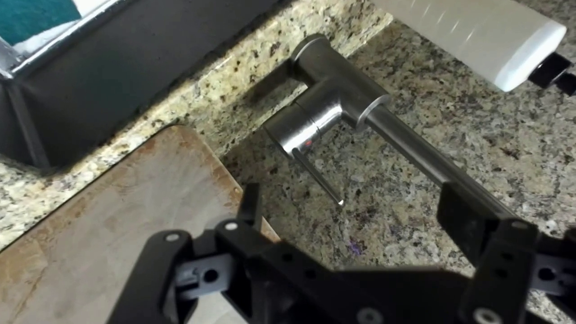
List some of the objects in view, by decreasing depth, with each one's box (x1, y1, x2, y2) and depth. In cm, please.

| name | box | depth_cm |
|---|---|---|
| white cloth | [13, 0, 117, 56] | 33.4 |
| dark sink | [0, 0, 287, 174] | 32.3 |
| metal faucet | [263, 34, 515, 218] | 32.1 |
| brown cutting board | [0, 126, 242, 324] | 28.5 |
| white plastic bottle | [372, 0, 567, 91] | 27.2 |

